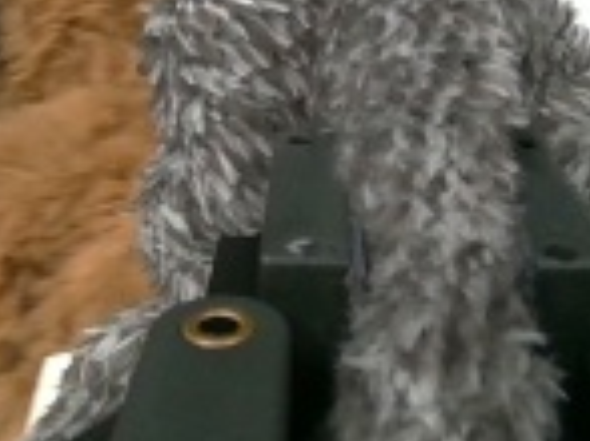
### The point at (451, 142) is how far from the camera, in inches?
3.3

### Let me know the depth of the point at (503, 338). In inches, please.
2.8

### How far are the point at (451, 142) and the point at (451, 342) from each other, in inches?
0.9

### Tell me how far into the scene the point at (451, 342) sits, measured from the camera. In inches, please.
2.7

